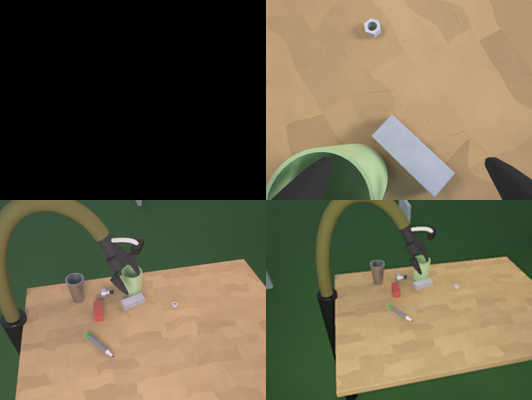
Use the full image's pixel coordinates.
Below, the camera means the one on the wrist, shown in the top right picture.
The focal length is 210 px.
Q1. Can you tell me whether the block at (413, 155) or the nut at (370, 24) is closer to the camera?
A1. block

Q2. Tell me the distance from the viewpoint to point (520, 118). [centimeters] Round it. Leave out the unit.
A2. 25

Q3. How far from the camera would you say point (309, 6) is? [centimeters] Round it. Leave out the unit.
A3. 28

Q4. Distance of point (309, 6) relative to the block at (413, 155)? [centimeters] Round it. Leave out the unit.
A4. 24

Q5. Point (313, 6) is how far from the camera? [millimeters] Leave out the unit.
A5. 282

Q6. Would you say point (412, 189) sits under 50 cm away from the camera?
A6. Yes

